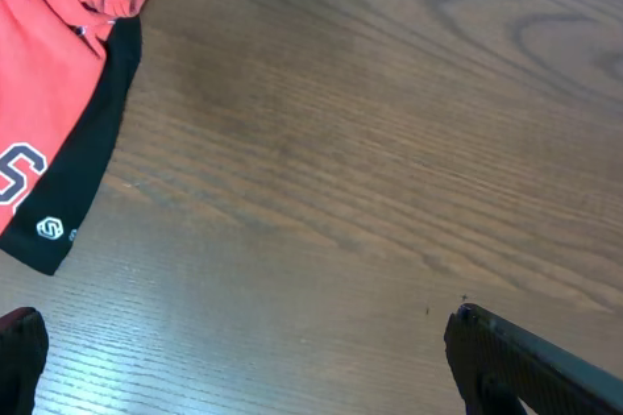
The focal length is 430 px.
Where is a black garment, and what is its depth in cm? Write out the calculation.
Pixel: (38, 235)
Opposite edges: (23, 261), (140, 48)
Size in pixels = √((140 - 23)² + (261 - 48)²) = 243 px
Real size ≈ 19.1 cm
Depth = focal length · real size / size in pixels = 430 · 19.1 / 243 = 33.8 cm
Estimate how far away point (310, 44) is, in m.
0.384
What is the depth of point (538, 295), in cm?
40.0
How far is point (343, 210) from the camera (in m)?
0.375
